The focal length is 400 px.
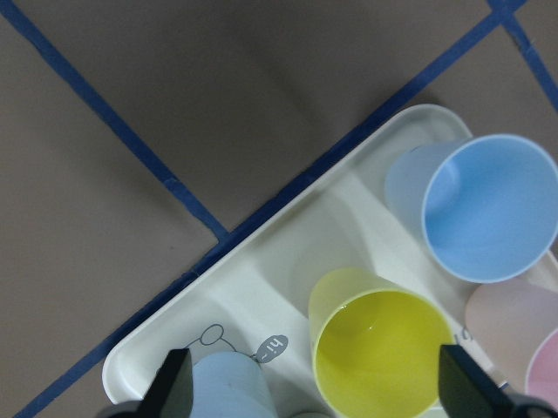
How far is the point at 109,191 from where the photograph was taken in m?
0.259

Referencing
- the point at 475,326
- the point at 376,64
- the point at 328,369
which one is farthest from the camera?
the point at 475,326

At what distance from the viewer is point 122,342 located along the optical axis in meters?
0.272

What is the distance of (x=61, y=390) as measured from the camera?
0.282m

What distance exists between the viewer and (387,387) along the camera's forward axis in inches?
9.35

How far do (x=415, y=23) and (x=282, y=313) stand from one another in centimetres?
21.4

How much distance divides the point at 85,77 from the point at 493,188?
0.255 meters

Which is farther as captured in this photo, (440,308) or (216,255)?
(440,308)

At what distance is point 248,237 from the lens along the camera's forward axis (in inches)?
10.63

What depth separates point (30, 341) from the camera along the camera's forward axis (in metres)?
0.273

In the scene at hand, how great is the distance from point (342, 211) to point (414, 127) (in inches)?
2.87

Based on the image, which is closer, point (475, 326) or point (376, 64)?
point (376, 64)

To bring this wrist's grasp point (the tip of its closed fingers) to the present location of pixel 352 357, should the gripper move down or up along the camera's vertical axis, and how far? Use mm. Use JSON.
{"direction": "down", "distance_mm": 39}

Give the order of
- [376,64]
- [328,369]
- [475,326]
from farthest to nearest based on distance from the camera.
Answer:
1. [475,326]
2. [376,64]
3. [328,369]

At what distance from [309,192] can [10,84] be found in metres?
0.194

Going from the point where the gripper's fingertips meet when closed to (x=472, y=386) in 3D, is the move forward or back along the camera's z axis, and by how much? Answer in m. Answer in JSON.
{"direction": "back", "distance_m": 0.042}

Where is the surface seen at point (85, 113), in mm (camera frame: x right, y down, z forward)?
(-121, -60, 248)

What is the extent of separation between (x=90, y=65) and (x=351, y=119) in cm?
16.6

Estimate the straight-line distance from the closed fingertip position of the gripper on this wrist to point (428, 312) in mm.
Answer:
91

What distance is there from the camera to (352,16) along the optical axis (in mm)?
255

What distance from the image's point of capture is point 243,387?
0.241 meters

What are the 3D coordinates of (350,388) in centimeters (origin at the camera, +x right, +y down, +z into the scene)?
(4.0, 10.4, 23.5)

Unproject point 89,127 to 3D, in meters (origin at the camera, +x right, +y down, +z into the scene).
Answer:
(-0.119, -0.052, 0.250)

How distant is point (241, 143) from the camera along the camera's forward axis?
10.34 inches

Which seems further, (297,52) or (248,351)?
(248,351)

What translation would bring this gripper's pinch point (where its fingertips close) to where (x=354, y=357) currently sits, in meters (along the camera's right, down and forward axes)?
(0.036, 0.039, 0.105)

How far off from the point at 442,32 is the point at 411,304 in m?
0.176
